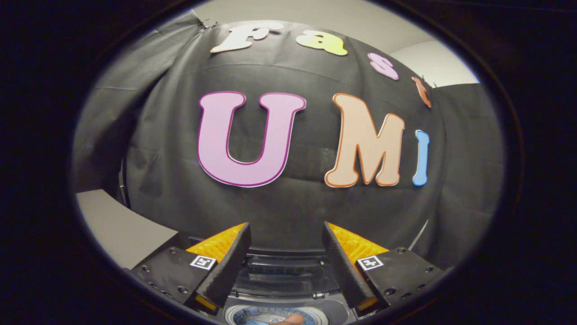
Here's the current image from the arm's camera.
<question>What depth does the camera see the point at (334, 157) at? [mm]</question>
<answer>I'd say 403 millimetres.</answer>
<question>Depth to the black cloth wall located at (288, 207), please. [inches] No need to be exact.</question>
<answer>Close to 16 inches.</answer>
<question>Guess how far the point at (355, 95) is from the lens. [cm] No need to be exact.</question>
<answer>The depth is 40 centimetres.</answer>
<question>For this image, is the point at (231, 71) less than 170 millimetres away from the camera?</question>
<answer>No</answer>
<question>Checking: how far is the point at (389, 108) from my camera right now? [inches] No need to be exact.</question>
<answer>Somewhere near 17 inches.</answer>
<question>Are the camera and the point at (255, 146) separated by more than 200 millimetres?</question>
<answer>Yes</answer>
